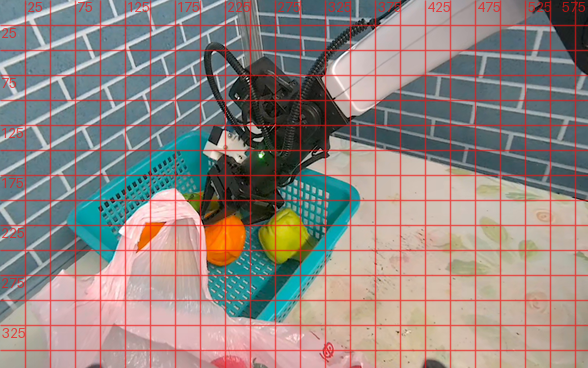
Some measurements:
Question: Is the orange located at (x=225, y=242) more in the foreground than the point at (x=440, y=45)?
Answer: nope

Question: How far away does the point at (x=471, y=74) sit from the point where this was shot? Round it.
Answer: about 63 cm

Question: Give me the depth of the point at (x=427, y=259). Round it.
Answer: about 53 cm

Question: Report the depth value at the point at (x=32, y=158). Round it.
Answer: about 51 cm

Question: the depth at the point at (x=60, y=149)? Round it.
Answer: about 54 cm

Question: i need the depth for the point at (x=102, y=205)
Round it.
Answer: about 53 cm

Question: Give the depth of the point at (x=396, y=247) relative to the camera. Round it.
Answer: about 55 cm

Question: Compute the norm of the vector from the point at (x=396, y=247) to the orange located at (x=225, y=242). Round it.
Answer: about 25 cm

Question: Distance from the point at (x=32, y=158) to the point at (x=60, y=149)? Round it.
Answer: about 4 cm

